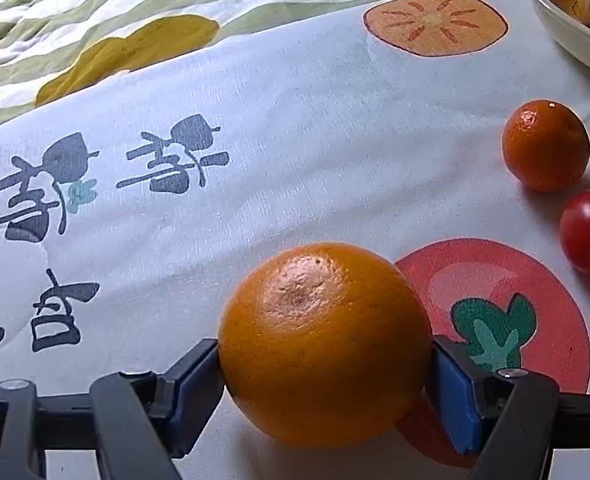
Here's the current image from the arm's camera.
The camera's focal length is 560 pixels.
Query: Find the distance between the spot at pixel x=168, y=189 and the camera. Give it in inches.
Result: 9.3 inches
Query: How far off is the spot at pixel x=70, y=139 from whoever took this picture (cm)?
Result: 27.1 centimeters
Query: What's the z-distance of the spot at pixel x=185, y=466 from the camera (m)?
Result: 0.160 meters
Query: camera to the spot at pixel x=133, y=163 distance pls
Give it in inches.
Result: 9.9 inches
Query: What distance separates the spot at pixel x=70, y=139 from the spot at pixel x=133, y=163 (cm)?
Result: 4.9 centimeters
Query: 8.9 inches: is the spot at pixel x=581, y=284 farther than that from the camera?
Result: No
